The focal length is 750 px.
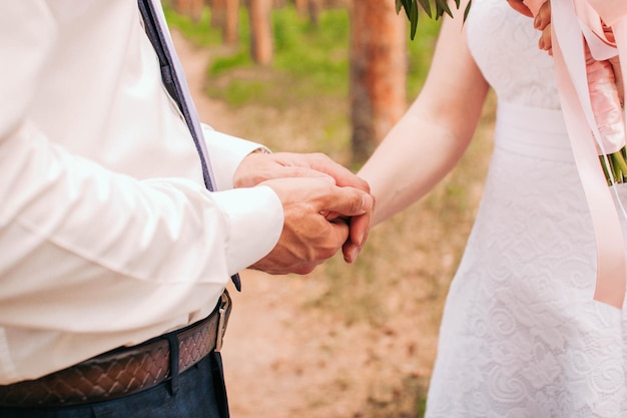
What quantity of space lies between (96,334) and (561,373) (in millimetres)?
1256

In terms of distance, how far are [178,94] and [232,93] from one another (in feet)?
34.8

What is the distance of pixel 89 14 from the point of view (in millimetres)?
1307

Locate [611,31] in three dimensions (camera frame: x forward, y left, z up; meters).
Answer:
(1.62, -0.64, 0.38)

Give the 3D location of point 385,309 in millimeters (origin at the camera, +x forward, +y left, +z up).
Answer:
(5086, -485, -678)

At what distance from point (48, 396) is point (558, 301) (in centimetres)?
127

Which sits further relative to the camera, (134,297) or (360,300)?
(360,300)

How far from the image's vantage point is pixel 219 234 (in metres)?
1.33

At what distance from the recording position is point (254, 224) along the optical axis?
4.55 feet

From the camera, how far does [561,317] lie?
6.39ft

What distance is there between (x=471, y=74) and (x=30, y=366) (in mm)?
1433

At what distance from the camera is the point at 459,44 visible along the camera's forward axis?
2.13 metres

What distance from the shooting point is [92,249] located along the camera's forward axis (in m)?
1.15

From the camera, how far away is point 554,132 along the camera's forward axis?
6.36ft

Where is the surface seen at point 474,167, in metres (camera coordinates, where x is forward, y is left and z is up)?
(6.73, -1.44, 0.37)

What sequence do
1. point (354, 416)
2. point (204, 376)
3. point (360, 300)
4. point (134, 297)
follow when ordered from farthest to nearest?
1. point (360, 300)
2. point (354, 416)
3. point (204, 376)
4. point (134, 297)

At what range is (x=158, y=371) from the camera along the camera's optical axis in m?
1.42

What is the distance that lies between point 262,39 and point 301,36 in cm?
261

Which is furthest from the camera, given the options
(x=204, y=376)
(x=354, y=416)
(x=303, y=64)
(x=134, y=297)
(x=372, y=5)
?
(x=303, y=64)

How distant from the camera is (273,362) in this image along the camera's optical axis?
477 centimetres

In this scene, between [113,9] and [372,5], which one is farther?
[372,5]

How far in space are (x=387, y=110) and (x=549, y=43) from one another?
5.69 m

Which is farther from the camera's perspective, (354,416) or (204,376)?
(354,416)
